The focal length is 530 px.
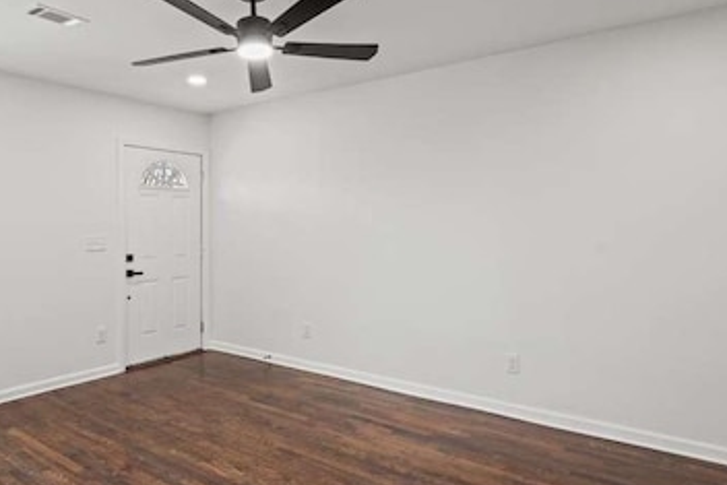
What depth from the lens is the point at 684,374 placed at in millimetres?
3470

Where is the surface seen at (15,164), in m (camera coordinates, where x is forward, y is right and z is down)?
(3.96, -2.82, -0.63)

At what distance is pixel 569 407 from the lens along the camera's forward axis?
12.6 ft

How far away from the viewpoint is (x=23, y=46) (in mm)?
3357

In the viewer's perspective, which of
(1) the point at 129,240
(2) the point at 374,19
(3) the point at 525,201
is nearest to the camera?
(2) the point at 374,19

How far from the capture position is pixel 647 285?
3.56 metres

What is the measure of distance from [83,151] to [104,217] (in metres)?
0.62

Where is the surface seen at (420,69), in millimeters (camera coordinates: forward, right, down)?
(4308, 422, -1399)

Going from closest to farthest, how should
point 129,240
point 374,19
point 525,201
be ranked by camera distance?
point 374,19 → point 525,201 → point 129,240

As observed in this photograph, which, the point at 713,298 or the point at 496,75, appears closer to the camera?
the point at 713,298

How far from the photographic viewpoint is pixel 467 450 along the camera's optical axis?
11.2 feet

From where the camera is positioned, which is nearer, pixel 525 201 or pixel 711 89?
pixel 711 89

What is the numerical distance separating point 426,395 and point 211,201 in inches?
120

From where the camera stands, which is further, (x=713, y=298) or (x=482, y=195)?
(x=482, y=195)

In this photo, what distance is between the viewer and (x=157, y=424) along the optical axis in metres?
3.60

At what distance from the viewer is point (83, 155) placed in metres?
4.44

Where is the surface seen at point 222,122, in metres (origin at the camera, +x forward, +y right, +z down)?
(5.58, -1.56, -1.30)

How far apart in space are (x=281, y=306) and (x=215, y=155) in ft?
5.99

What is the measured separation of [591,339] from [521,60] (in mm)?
1992

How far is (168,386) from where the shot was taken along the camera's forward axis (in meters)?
4.40

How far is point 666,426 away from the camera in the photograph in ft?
11.6

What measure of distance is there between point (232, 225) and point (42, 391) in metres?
2.36

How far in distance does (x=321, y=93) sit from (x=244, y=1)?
2.16 m
